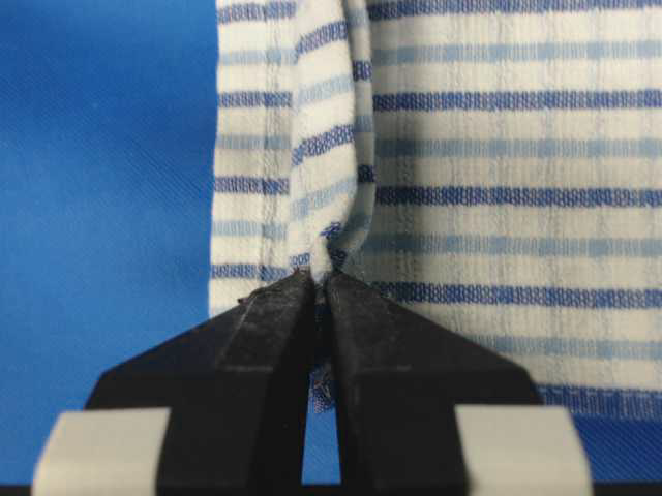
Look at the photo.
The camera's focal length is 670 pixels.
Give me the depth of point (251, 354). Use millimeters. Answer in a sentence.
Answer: Relative to the camera, point (251, 354) sits at a depth of 94 millimeters.
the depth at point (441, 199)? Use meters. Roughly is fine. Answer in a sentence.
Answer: Point (441, 199) appears at a camera distance of 0.18 meters.
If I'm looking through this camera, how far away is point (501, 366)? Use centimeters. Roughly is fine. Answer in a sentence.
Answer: In camera coordinates, point (501, 366) has a depth of 9 centimeters.
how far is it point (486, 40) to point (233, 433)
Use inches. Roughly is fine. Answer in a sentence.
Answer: As the crow flies, point (486, 40) to point (233, 433) is 6 inches.
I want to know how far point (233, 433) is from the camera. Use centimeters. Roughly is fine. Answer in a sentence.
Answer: In camera coordinates, point (233, 433) has a depth of 8 centimeters.
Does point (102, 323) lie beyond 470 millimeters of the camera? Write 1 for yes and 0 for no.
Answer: 0
